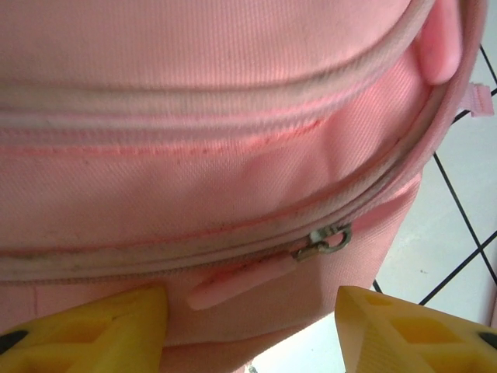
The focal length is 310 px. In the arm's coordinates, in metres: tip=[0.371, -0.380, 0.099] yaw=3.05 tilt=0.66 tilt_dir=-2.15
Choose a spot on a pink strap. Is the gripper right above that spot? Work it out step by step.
Pink strap: at (477, 99)
Going straight down, the gripper lands at: (249, 298)
Gap right in the picture ~ 0.230 m
Gap up in the picture ~ 0.126 m
Picture right, in the arm's axes = (cos(yaw), sin(yaw)) = (cos(3.05), sin(3.05)) = (-0.996, 0.091)
Picture up, in the arm's axes = (-sin(yaw), cos(yaw)) = (-0.091, -0.996)
Move = gap right * picture right + gap up * picture up = 0.230 * (-0.996, 0.091) + 0.126 * (-0.091, -0.996) = (-0.241, -0.105) m
New position = tip + move = (0.371, -0.380) + (-0.241, -0.105) = (0.130, -0.485) m
Distance to move = sqrt((-0.241)**2 + (-0.105)**2) = 0.263 m
Lined up (within 0.02 m)? 0.263 >= 0.02, so no
